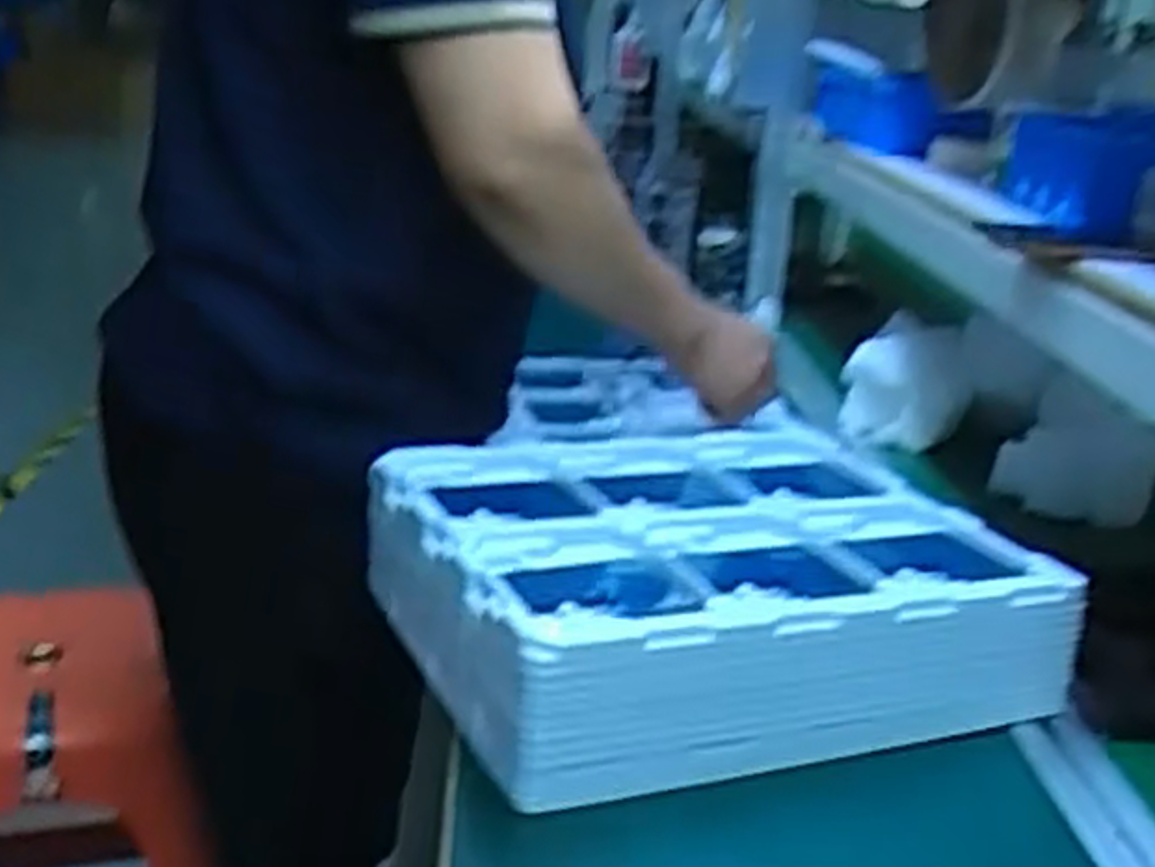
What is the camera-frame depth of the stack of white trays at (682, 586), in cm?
79.1
